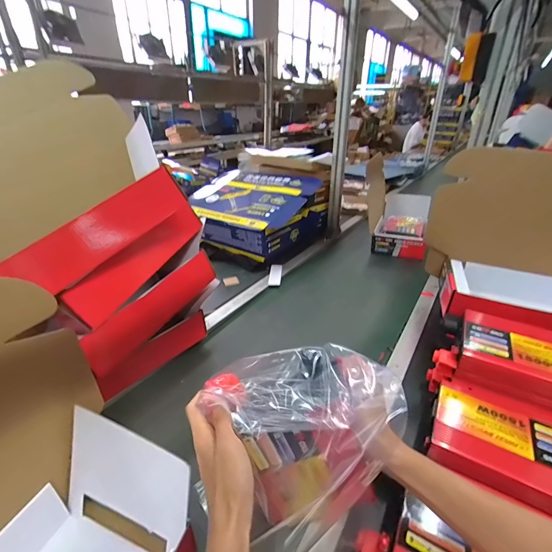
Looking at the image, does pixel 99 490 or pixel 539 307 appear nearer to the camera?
pixel 99 490

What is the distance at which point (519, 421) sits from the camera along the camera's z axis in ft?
1.627

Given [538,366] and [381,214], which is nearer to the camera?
[538,366]

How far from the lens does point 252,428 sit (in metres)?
0.319

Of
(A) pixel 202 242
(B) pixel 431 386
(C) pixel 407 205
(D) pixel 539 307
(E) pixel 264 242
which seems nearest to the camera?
(B) pixel 431 386

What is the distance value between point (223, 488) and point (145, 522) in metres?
0.191

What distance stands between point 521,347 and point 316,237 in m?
0.861

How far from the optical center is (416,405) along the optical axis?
0.638 m

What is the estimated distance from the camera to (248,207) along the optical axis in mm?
1204

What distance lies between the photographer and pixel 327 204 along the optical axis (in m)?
1.336

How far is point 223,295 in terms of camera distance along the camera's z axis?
1015 millimetres

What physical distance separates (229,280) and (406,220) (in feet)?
2.745

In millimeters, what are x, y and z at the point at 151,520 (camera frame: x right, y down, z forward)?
(-151, 296, 386)

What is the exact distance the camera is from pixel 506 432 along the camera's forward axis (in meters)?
0.480

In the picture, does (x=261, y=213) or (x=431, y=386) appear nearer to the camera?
(x=431, y=386)

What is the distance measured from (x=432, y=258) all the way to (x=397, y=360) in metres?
0.303

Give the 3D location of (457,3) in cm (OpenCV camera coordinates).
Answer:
(95.8, -144.3, 168.6)

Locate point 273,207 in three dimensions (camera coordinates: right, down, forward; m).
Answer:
(-0.008, -0.249, 1.151)

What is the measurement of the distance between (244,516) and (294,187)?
1153mm

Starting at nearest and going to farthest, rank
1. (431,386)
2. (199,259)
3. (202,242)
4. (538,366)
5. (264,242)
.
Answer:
(538,366) → (431,386) → (199,259) → (264,242) → (202,242)

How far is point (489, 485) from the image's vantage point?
436 mm

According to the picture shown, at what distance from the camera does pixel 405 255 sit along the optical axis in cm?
124.6

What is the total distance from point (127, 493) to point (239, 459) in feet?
0.662
